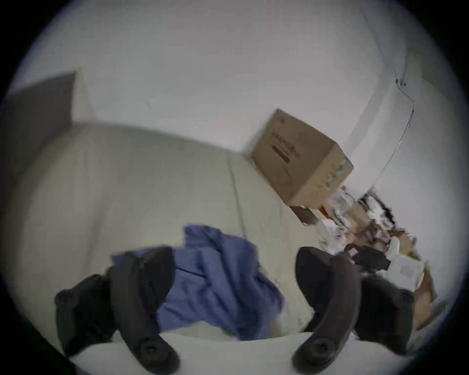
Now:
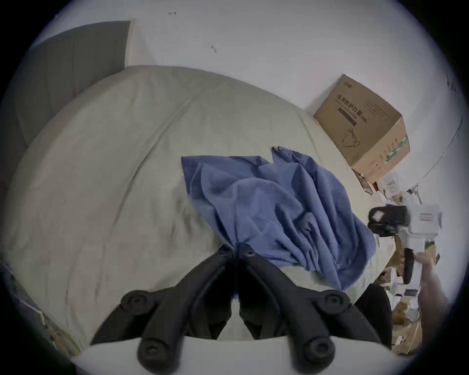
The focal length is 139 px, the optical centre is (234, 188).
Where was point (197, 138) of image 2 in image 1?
[118, 233]
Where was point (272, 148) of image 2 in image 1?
[184, 228]
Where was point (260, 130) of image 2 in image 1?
[174, 207]
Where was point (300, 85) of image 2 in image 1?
[232, 130]
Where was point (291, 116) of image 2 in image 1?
[219, 170]
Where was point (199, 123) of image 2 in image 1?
[120, 215]
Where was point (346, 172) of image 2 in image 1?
[277, 216]
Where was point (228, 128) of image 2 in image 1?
[143, 215]
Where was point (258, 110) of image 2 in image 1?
[179, 179]
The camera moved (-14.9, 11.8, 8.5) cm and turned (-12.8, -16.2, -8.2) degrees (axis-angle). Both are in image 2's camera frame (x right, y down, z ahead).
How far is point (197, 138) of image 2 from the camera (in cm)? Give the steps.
Same point in image 1: (118, 233)
Lens distortion: too large to triangulate
Estimated depth ≈ 28.2 cm
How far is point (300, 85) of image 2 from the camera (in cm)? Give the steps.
Same point in image 1: (232, 130)
Lens distortion: too large to triangulate
Estimated depth ≈ 77.4 cm
